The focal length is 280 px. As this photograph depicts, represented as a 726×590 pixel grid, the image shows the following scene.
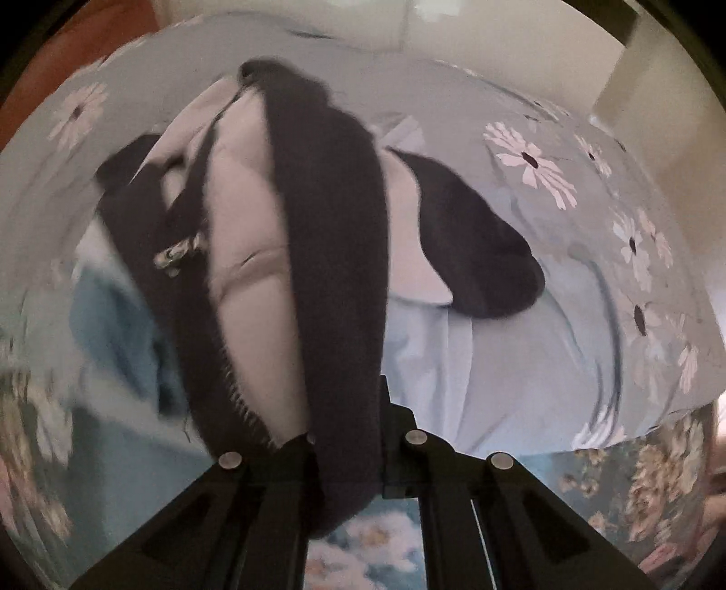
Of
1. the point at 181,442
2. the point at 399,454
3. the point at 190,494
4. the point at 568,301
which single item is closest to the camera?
the point at 190,494

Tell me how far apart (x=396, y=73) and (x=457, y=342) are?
2.418ft

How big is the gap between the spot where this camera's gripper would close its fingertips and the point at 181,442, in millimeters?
250

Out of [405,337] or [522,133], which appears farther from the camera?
[522,133]

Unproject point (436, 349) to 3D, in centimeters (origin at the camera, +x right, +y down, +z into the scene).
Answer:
(7.0, 3.6, 24.7)

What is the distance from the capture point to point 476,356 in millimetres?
259

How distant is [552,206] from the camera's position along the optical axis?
38.0 centimetres

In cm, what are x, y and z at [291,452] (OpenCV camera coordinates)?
(-2.2, 4.6, 8.0)

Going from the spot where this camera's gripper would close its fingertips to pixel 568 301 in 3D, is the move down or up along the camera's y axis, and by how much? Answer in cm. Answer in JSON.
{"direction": "up", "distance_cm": 4.8}

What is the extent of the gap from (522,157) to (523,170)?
0.188ft

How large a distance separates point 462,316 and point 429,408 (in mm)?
97

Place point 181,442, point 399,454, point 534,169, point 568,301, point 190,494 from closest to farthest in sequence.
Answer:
point 190,494 < point 399,454 < point 181,442 < point 568,301 < point 534,169

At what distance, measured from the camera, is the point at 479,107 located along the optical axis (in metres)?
0.521

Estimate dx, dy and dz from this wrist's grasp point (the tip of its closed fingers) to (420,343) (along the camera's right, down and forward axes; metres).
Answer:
(0.053, -0.006, 0.116)

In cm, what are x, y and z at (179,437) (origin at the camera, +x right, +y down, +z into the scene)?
(-19.6, 13.9, 23.4)

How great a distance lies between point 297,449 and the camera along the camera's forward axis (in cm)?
8.2

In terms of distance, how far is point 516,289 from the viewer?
0.884 feet

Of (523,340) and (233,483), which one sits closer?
(233,483)

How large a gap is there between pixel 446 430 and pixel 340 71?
2.612 feet

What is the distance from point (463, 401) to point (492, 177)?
36.4 centimetres

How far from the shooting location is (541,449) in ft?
0.864

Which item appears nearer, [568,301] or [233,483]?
[233,483]

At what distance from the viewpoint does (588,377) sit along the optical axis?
0.866 ft

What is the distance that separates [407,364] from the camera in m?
0.239

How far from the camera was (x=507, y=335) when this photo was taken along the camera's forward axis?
10.75 inches

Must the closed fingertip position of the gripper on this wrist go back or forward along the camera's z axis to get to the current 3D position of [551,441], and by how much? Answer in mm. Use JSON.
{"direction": "forward", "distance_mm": 134}
